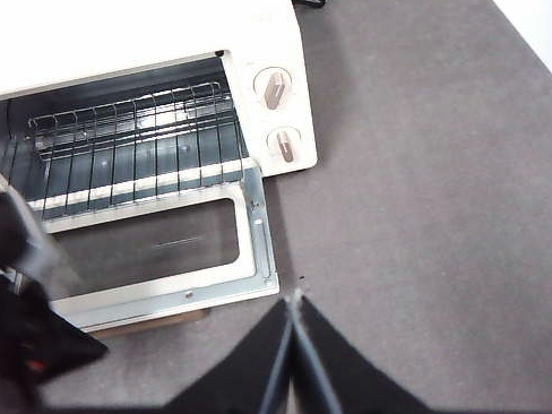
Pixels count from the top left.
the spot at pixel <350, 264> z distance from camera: 0.524 m.
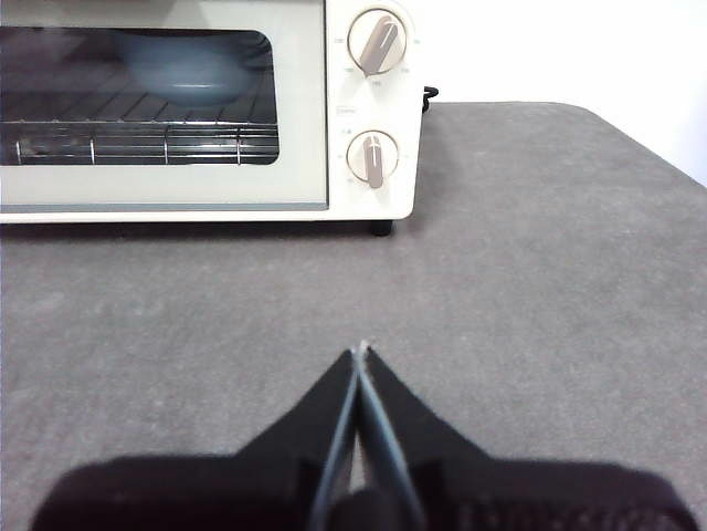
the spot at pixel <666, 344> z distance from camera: 0.315 m.
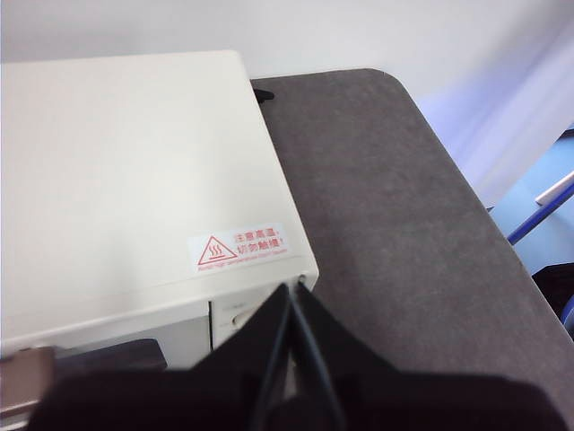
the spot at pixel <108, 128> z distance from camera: 0.269 m.
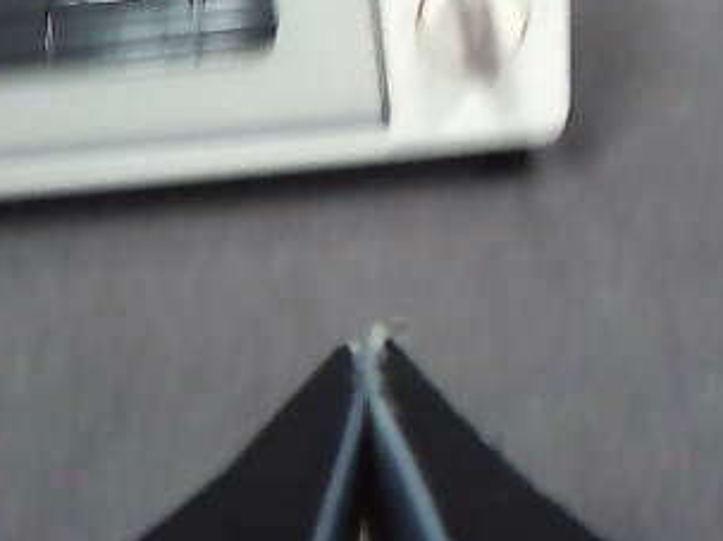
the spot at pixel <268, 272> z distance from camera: 0.372 m.
